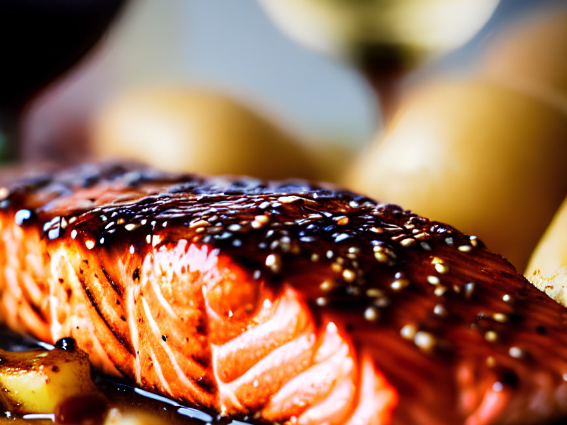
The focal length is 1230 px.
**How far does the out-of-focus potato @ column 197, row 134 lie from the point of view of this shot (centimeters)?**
Approximately 38.1 centimeters.

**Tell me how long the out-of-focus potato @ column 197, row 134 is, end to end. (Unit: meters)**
Approximately 0.069 meters.

